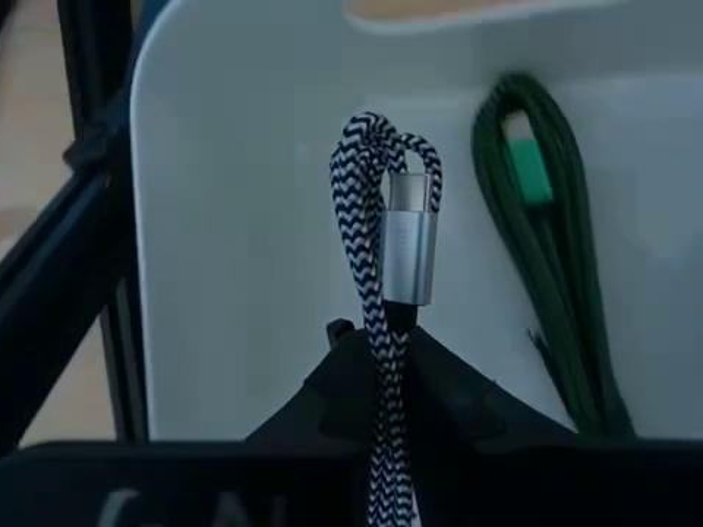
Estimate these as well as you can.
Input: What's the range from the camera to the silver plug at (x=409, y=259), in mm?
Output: about 88 millimetres
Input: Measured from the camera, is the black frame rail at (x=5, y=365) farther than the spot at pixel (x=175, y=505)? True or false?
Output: true
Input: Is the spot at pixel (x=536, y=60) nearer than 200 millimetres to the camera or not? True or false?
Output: true
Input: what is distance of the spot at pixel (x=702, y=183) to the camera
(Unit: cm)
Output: about 13.1 centimetres
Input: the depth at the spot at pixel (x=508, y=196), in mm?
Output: about 150 millimetres
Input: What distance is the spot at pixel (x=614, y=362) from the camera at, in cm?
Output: about 14.8 centimetres
